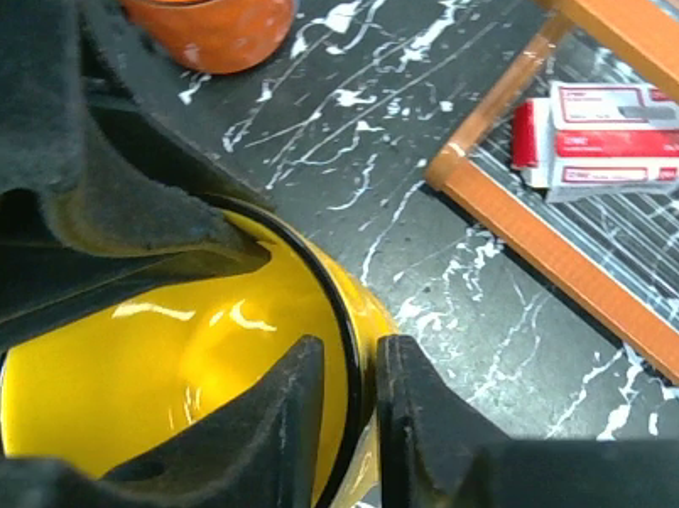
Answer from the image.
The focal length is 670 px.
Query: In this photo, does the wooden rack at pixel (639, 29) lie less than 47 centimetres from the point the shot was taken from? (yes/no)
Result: Yes.
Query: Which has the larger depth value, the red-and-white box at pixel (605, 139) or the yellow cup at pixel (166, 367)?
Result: The red-and-white box.
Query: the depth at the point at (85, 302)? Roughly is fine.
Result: 15 centimetres.
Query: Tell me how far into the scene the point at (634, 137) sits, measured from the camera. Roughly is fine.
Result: 33 centimetres.
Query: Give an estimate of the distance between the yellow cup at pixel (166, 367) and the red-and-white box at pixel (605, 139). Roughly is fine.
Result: 24 centimetres.
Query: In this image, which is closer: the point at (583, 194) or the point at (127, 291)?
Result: The point at (127, 291).
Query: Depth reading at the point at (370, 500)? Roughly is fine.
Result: 35 centimetres.
